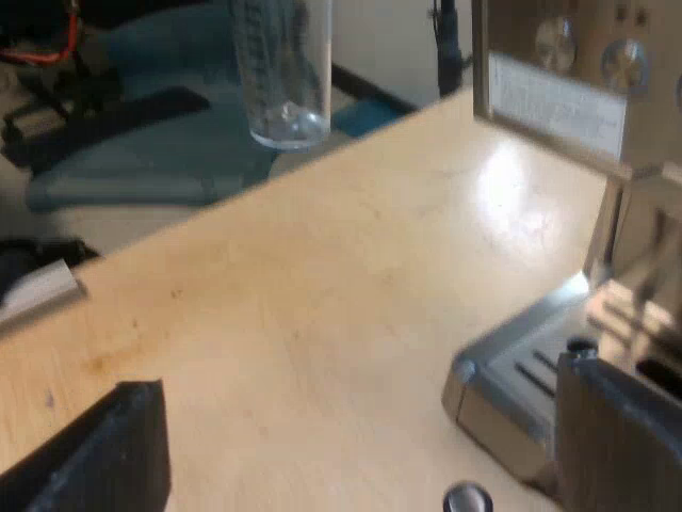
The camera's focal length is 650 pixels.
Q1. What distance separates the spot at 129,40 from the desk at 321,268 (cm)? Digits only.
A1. 110.7

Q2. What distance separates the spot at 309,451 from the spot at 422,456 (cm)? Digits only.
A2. 7.6

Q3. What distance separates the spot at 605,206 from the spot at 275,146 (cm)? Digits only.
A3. 21.9

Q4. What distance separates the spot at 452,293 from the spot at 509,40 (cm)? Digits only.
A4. 29.4

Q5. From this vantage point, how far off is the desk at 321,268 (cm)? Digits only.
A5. 58.5

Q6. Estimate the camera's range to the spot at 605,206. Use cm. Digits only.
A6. 41.7

